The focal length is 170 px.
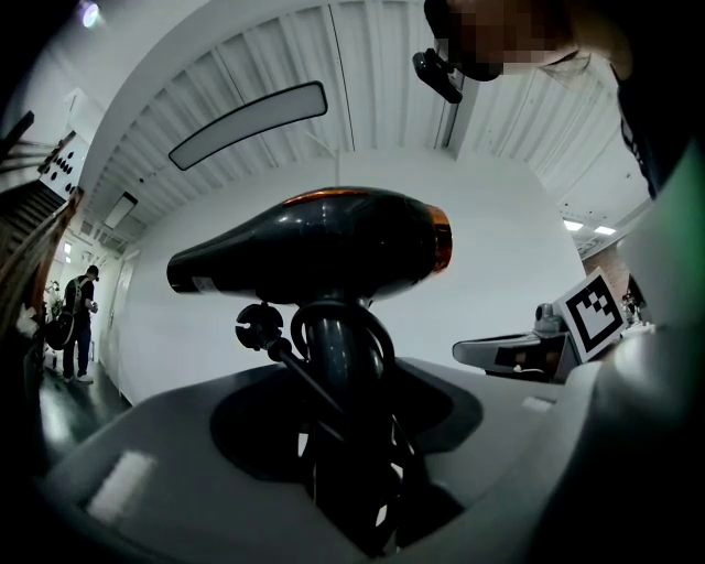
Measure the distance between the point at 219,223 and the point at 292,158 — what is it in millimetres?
851

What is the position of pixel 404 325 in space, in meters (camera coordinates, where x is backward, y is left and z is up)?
(-0.750, -0.251, -0.219)

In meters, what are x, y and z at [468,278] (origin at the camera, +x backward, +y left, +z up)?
(-0.781, -0.625, 0.007)

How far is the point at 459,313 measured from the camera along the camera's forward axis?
0.733m

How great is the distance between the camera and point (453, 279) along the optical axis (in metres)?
0.790

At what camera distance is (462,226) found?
2.887ft

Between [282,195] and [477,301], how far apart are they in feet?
4.762

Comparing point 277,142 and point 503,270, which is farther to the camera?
point 277,142

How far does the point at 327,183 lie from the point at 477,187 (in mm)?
1116

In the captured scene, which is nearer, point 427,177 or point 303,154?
point 427,177

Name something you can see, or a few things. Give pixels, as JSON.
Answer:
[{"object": "hair dryer", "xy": [318, 242]}]

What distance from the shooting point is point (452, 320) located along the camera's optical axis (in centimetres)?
72.9

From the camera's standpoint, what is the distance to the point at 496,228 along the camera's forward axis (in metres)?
0.851

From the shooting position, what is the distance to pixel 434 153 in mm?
1122

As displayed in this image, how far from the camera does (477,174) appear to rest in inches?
39.75

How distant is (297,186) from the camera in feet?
3.742

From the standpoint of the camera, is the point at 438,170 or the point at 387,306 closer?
the point at 387,306

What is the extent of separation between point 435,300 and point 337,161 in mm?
1261
